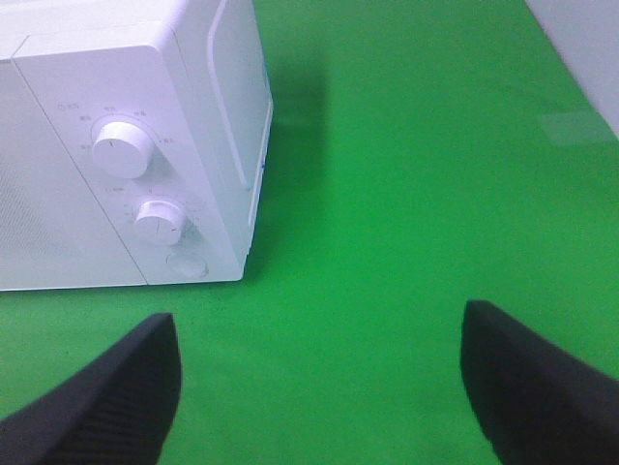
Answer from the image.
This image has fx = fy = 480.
**Question:** With respect to the gripper, is the round button @ (123, 149) located on the left or on the right?
**Answer:** left

**Question:** how far do I still have to push forward to be even with the round button @ (123, 149)
A rough figure will do. Say it as you would aloud.
**Answer:** twenty-two centimetres

